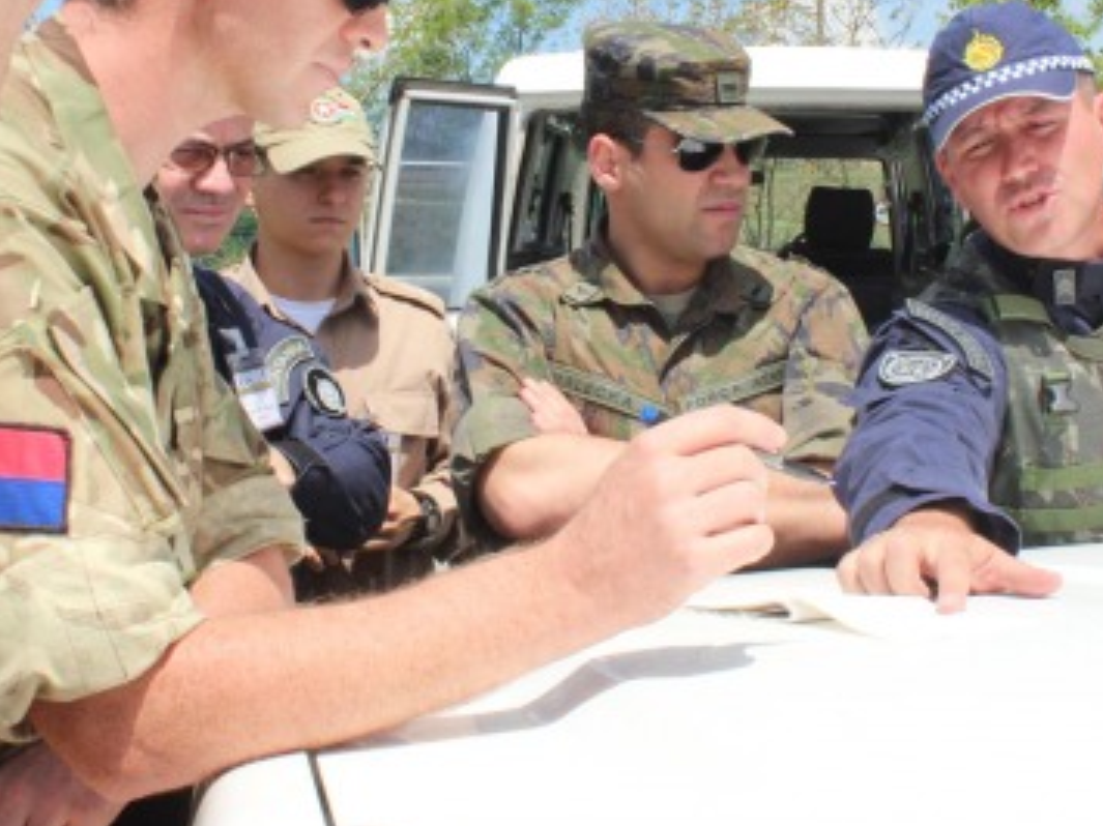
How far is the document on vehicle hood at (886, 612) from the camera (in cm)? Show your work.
Edges: (725, 581), (1025, 623)
True span: about 30.4 cm
Apparent span = sqrt((1025 - 725)^2 + (623 - 581)^2) = 303 px
Focal length: about 1650 px
Distance = focal length * true span / apparent span = 1650 * 30.4 / 303 = 165.5 cm
